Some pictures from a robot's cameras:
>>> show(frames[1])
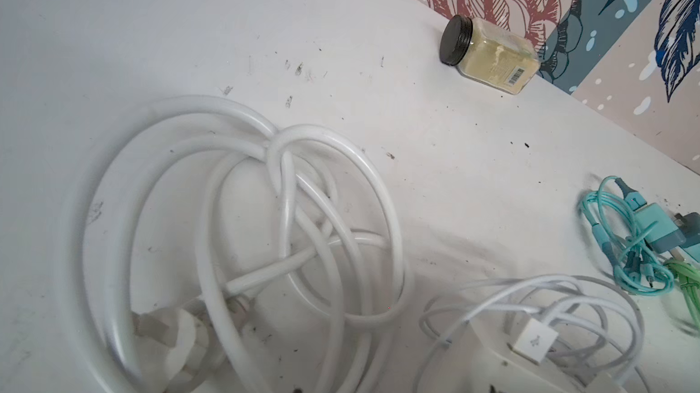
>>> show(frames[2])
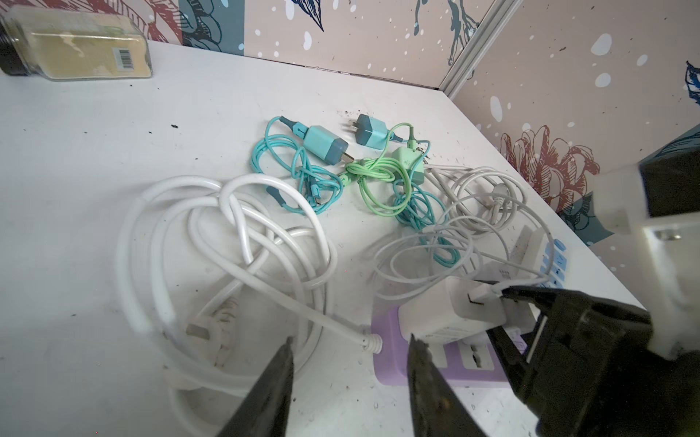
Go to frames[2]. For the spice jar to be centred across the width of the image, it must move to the right.
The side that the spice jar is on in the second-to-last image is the right.
